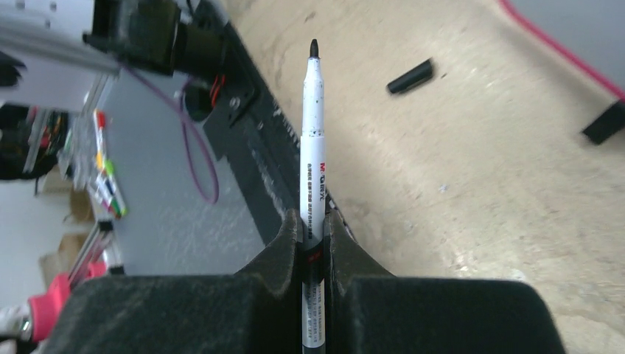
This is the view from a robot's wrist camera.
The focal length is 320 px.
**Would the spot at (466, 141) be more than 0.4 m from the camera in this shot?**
Nope

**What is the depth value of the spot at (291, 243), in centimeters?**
It's roughly 10.2 cm from the lens.

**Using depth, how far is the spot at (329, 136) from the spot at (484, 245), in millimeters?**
It comes to 174 mm.

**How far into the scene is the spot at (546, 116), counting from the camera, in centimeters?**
Somewhere near 21.7 cm.

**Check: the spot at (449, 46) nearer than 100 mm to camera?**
Nope

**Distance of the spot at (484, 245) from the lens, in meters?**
Roughly 0.241 m.

